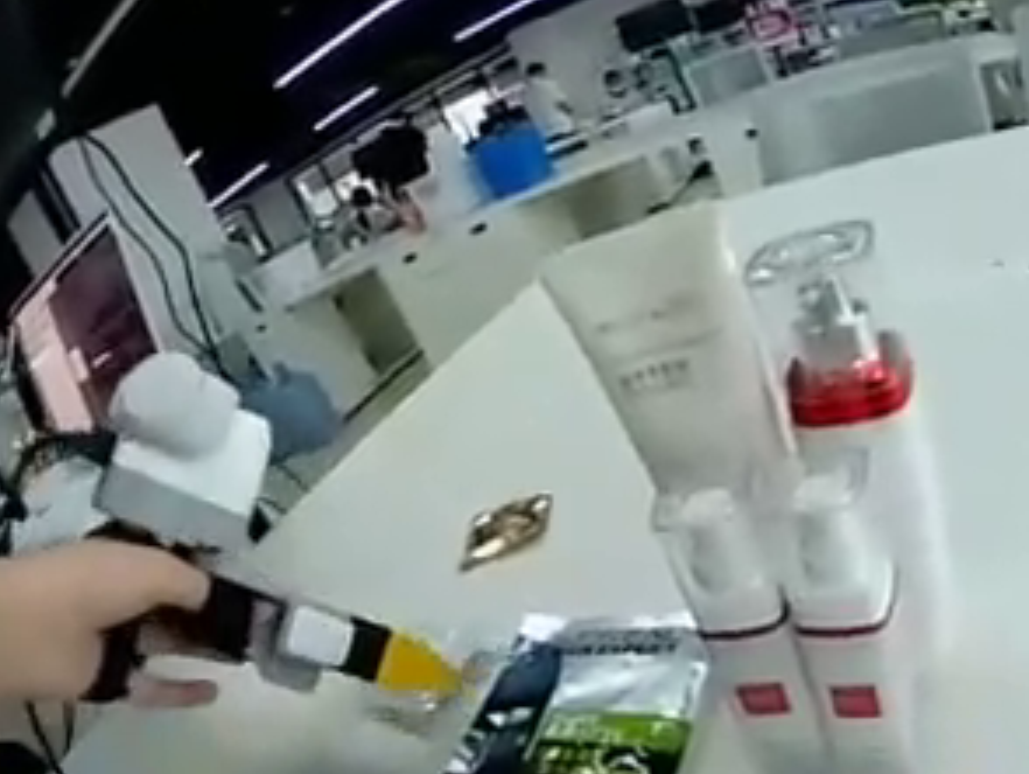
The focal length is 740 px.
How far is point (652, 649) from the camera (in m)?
0.330
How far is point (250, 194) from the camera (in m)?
4.985
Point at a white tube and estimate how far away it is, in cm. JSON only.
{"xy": [649, 299], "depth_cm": 21.0}
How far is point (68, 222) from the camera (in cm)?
67.4
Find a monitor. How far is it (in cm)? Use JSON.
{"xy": [82, 327], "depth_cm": 68.8}
